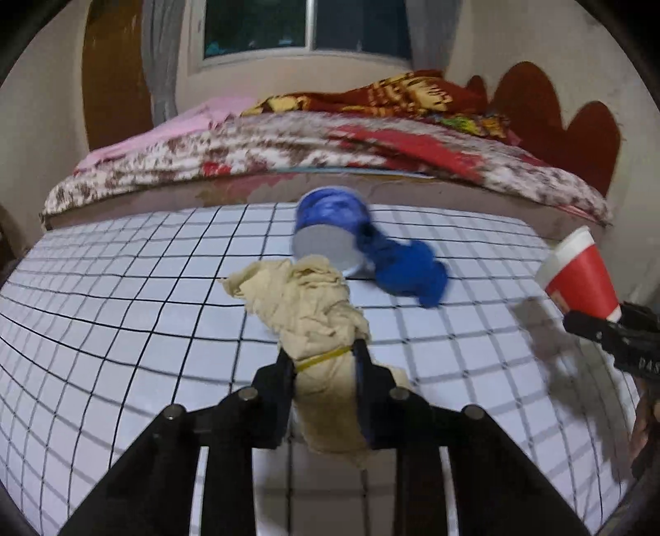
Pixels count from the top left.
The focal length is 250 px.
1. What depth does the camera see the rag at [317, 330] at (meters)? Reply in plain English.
The rag at [317, 330] sits 0.115m from the camera.
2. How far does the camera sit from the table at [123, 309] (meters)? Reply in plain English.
Relative to the camera, the table at [123, 309] sits at a depth of 0.206m.
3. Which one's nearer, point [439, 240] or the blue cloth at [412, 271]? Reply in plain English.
In the depth comparison of point [439, 240] and the blue cloth at [412, 271], the closer one is the blue cloth at [412, 271].
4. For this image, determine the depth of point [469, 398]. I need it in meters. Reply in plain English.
The range from the camera to point [469, 398] is 0.154m.
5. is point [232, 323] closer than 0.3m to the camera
yes
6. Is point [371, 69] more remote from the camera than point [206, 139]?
yes
